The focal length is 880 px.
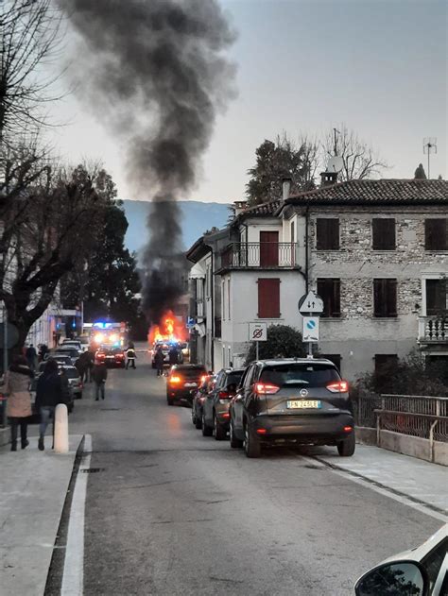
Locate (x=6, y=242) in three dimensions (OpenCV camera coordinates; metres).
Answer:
(-6.21, -1.59, 25.17)

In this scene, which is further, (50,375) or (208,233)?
(208,233)

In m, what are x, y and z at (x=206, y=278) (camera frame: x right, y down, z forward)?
(-1.20, -1.36, 60.59)

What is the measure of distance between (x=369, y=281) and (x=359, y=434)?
26.4 metres

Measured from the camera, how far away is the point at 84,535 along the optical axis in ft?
27.6

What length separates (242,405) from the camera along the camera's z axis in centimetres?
1555

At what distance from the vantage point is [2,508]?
32.2 ft

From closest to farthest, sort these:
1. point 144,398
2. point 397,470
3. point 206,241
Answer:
1. point 397,470
2. point 144,398
3. point 206,241

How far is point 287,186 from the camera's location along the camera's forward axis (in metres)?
48.0

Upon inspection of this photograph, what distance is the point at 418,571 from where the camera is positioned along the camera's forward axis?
2842 mm

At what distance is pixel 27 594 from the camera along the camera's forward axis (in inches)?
243

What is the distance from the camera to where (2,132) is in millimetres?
15125

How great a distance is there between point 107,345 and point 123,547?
60750 millimetres

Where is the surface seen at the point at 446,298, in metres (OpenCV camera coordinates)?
(11.12, 0.00, 44.12)

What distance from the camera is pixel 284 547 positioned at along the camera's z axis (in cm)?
763

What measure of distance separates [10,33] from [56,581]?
998 cm

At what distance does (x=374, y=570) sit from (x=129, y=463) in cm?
1183

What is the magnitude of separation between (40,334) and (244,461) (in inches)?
2549

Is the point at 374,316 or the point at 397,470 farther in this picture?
the point at 374,316

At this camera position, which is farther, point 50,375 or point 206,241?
point 206,241

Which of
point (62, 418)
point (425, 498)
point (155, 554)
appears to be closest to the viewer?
point (155, 554)

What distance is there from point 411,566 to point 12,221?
2265 centimetres

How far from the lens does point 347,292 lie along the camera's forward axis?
145 ft
